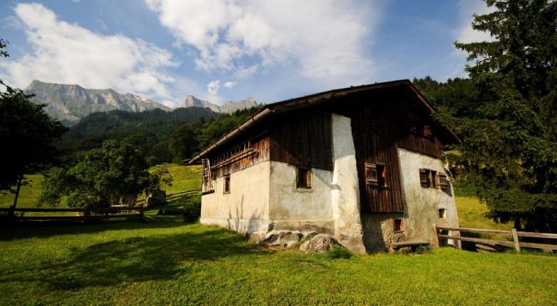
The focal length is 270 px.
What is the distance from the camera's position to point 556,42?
45.2 ft

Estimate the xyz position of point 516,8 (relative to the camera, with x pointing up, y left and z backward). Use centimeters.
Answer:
(799, -1320, -1497)

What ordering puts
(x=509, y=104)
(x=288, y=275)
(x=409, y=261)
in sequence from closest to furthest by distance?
(x=288, y=275) → (x=409, y=261) → (x=509, y=104)

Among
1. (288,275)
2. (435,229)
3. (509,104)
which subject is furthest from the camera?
(435,229)

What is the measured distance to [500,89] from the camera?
14.7m

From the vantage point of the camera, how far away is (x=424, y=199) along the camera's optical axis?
1809cm

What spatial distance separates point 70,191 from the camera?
3297 centimetres

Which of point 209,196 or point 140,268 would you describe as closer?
point 140,268

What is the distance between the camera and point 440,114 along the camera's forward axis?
54.2 ft

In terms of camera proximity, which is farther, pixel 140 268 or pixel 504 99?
pixel 504 99

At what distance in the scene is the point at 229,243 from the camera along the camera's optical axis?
12148 millimetres

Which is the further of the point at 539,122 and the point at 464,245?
the point at 464,245

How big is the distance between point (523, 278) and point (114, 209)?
2255 centimetres

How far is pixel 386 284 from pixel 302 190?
19.1 ft

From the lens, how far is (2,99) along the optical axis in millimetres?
14617

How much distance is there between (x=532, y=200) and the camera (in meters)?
13.1

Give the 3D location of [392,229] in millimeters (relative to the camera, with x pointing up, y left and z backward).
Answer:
(-4429, -6545, -15570)

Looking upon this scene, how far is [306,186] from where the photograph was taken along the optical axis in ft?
42.9

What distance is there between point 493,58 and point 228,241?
17605mm

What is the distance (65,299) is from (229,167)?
36.2 feet

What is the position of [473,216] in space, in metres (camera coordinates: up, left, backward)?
(-5.87, -18.12, -25.16)

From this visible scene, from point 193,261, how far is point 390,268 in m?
6.94

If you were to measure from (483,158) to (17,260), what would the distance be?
68.5ft
